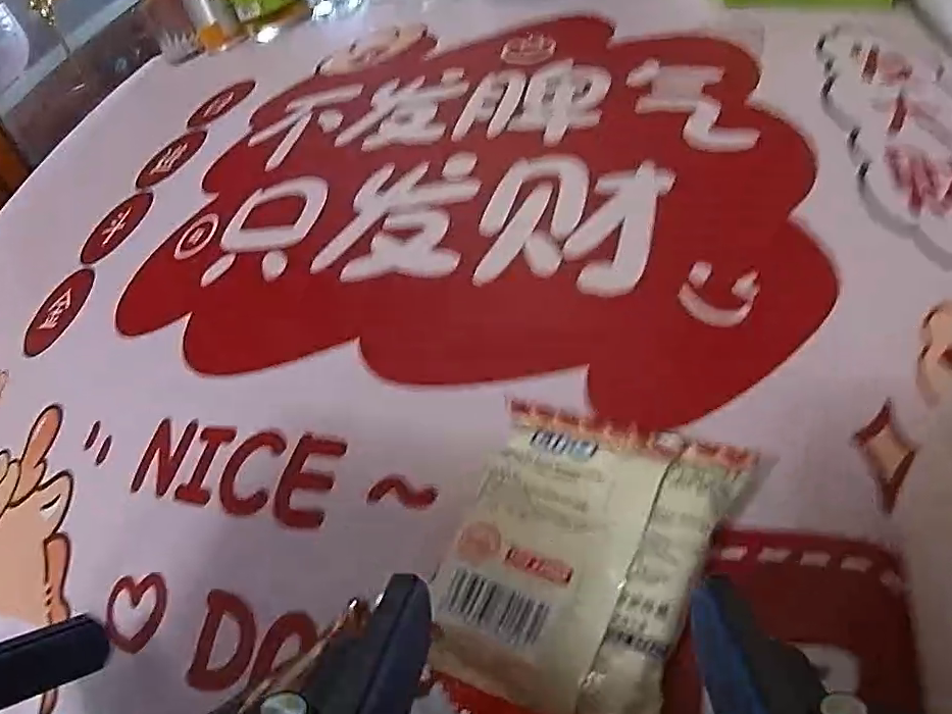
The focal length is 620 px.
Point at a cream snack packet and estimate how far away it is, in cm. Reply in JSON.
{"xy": [600, 571], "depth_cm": 13.3}
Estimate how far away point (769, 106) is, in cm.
24.6
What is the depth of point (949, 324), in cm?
17.2
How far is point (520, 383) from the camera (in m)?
0.183
